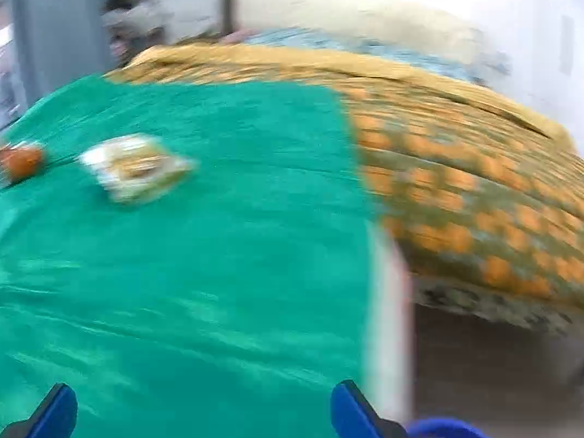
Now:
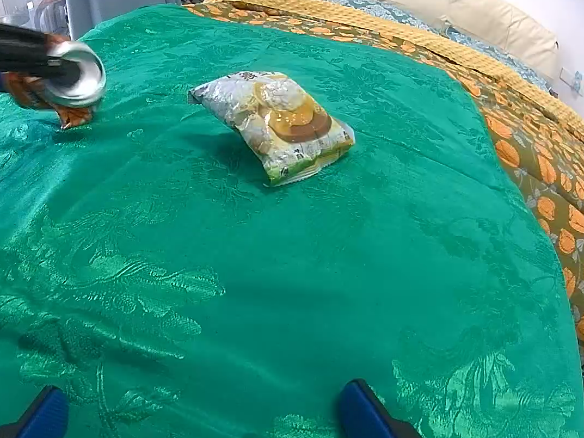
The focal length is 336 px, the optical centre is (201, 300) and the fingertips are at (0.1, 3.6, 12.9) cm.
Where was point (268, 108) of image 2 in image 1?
[122, 161]
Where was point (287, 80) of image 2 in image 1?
[143, 138]
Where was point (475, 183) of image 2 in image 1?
[311, 172]
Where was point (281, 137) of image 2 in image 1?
[129, 177]
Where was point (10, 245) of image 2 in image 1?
out of view
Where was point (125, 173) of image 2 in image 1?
[44, 216]
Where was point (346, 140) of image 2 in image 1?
[178, 170]
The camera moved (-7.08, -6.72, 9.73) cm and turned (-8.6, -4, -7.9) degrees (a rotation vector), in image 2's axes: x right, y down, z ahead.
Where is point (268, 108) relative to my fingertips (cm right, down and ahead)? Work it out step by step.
In image 1: (122, 161)
Lens distortion: too large to triangulate
Estimated depth ≈ 16.0 cm
Right of the camera ≈ 3.7 cm
Down from the camera ≈ -10.5 cm
From the fingertips = (right, down, depth) − fingertips = (3.7, -10.5, 16.0) − (0.1, 3.6, 12.9) = (3.6, -14.1, 3.1) cm
Between the fingers? no
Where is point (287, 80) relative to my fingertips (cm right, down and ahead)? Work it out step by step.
In image 1: (143, 138)
Lens distortion: too large to triangulate
Estimated depth ≈ 16.7 cm
Right of the camera ≈ 5.3 cm
Down from the camera ≈ -13.3 cm
From the fingertips = (right, down, depth) − fingertips = (5.3, -13.3, 16.7) − (0.1, 3.6, 12.9) = (5.2, -16.9, 3.8) cm
Between the fingers? no
